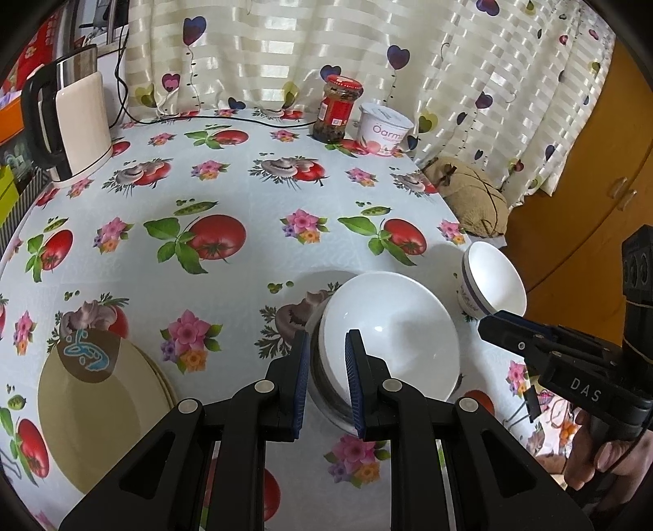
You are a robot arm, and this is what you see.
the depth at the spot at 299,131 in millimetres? 453
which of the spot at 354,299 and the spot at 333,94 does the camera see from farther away spot at 333,94
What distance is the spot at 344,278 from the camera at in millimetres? 266
